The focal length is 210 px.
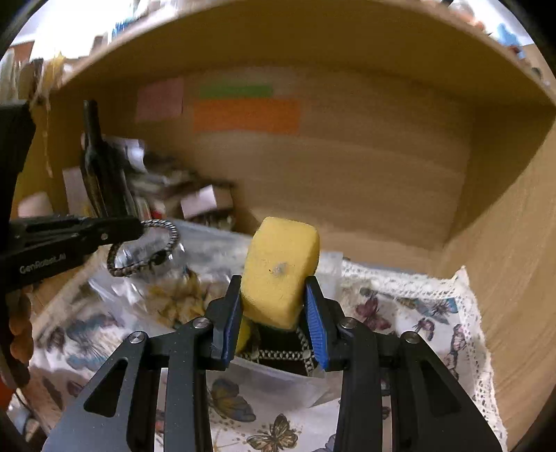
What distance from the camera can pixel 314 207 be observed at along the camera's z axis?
37.8cm

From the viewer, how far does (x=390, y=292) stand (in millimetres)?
276

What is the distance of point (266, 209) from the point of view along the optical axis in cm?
40.6

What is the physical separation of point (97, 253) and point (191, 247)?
18.6cm

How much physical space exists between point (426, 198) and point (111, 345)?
0.520 meters

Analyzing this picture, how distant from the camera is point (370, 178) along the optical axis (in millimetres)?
326

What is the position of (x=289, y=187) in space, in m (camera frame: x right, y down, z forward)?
(0.029, -0.077, 0.374)

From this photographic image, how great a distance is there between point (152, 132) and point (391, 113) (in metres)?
0.478

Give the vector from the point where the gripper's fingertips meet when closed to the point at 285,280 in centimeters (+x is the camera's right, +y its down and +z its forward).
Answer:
(0.6, -1.0, -1.6)

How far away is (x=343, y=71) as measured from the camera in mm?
256

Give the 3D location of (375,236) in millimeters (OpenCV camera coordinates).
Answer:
(190, 11, 367)

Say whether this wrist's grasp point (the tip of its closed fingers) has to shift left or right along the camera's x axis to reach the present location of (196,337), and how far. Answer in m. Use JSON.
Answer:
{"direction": "left", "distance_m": 0.030}

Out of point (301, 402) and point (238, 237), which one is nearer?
point (301, 402)

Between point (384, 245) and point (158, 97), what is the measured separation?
1.831 feet

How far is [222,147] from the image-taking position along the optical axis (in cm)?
37.3

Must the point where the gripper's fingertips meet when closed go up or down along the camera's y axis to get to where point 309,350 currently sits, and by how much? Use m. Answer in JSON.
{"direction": "down", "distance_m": 0.064}

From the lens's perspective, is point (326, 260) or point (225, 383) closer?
point (225, 383)

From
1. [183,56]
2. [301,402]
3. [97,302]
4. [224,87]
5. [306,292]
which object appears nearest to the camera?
[306,292]

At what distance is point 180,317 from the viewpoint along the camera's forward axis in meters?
0.159

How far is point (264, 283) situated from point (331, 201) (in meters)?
0.284

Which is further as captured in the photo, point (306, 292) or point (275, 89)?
point (275, 89)

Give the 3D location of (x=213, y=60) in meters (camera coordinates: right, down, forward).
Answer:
(-0.100, -0.287, 0.268)

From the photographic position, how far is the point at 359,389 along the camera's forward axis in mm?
46

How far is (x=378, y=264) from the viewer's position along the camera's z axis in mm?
384

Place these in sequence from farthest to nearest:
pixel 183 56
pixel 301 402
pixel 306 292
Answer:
pixel 183 56
pixel 301 402
pixel 306 292

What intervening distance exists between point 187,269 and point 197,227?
0.284ft

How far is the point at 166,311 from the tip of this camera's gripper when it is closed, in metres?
0.103
